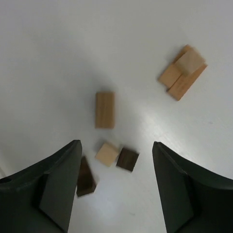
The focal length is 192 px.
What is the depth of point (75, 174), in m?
0.14
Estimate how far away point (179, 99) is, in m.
0.32
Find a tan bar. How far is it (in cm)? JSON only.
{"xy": [105, 110], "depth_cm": 30.7}
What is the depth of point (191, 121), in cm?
33.0
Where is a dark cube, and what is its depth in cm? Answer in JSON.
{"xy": [127, 159], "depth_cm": 32.0}
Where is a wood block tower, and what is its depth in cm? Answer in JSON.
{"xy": [183, 73], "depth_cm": 31.1}
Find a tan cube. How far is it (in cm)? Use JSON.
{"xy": [107, 153], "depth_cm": 32.5}
